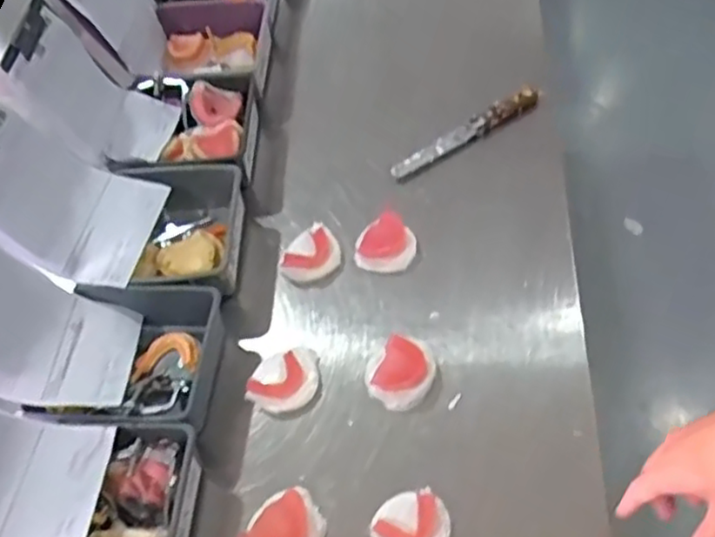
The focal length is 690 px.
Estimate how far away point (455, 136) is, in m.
0.949
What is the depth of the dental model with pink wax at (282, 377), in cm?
72.8
